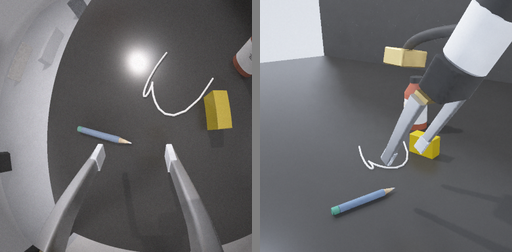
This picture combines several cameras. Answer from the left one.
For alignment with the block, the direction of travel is right.
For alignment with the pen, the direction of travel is left.
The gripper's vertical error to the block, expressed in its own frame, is 4.1 cm up.
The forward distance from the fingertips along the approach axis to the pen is 5.5 cm.
